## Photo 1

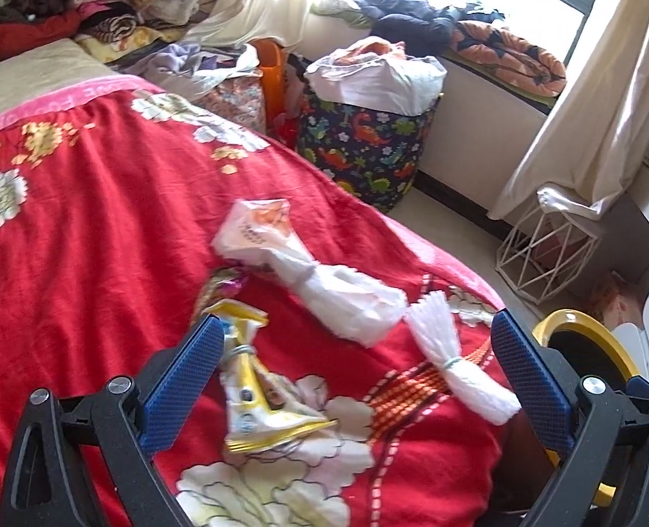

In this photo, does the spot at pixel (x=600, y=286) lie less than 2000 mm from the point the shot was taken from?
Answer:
yes
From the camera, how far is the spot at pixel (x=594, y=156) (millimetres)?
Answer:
893
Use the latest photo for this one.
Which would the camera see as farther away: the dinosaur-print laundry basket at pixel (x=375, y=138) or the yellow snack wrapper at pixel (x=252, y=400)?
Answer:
dinosaur-print laundry basket
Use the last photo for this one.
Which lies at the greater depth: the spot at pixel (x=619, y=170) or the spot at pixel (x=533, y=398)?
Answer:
spot at pixel (x=619, y=170)
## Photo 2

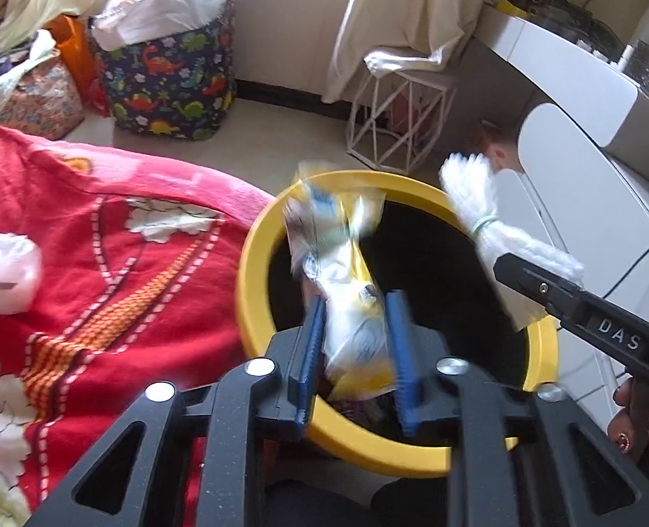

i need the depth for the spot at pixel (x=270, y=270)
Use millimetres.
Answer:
226
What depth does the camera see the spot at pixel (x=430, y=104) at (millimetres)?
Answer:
987
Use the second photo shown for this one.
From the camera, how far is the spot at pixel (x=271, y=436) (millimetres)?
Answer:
73
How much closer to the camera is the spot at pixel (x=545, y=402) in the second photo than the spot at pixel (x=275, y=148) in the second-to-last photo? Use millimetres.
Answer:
375
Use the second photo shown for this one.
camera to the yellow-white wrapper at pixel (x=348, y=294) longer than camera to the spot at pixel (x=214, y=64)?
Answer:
no
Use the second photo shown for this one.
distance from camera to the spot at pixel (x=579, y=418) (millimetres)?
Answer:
53
